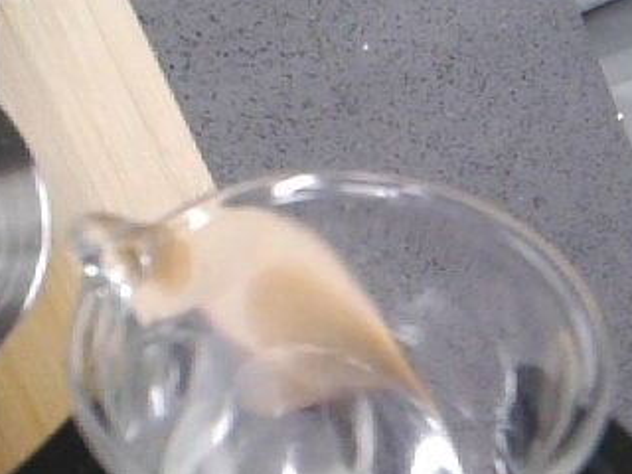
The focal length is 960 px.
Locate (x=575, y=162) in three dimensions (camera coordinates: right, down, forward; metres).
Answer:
(0.148, -0.042, 0.544)

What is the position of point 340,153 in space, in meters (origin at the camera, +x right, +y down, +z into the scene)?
(0.011, -0.037, 0.426)

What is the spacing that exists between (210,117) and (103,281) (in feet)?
0.945

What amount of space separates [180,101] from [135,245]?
0.277 m

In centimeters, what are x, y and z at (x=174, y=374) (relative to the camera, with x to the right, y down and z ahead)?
(-1.5, 1.5, 10.5)

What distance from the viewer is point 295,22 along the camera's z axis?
0.420m

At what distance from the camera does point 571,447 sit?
0.316 feet

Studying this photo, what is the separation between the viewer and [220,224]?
0.345 ft

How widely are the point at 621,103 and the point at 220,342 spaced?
52.1 centimetres

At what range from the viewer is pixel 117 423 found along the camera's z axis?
0.333ft

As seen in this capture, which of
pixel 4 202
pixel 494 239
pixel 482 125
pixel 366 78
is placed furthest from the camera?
pixel 482 125

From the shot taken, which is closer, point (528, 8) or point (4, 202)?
point (4, 202)

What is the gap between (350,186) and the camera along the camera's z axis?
0.177 meters

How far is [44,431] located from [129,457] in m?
0.217

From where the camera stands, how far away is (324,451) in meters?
0.107

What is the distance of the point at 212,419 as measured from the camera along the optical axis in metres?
0.106

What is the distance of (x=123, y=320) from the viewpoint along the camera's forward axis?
10.2 centimetres

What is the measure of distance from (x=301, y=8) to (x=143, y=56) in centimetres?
10.4

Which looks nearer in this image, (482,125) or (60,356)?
(60,356)

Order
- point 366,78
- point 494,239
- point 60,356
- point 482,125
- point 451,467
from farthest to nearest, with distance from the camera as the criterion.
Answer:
1. point 482,125
2. point 366,78
3. point 60,356
4. point 494,239
5. point 451,467

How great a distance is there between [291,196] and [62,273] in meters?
0.224

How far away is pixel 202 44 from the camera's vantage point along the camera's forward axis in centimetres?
38.5

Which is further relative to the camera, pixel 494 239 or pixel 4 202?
pixel 494 239
